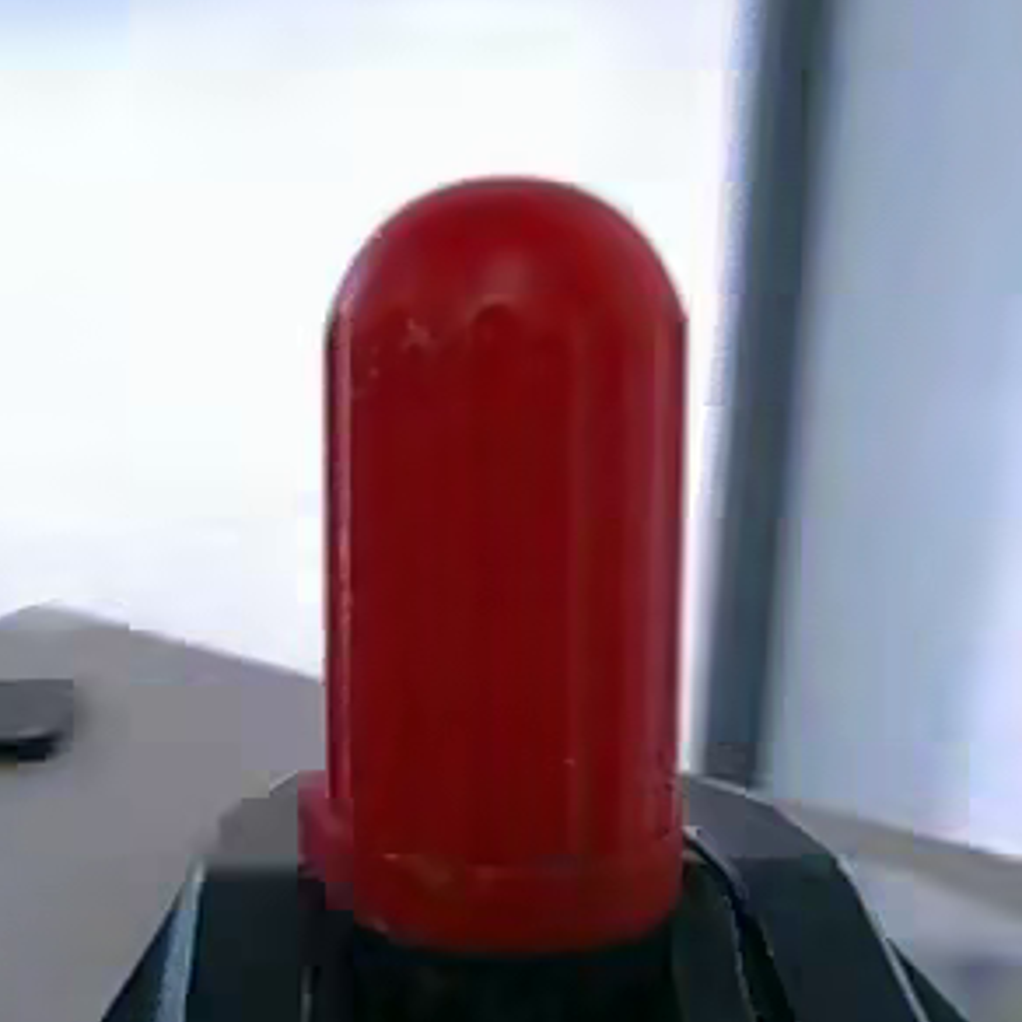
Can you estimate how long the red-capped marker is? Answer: 0.037 m
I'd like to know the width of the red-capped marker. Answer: 0.018 m
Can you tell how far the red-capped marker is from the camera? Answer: 0.065 m
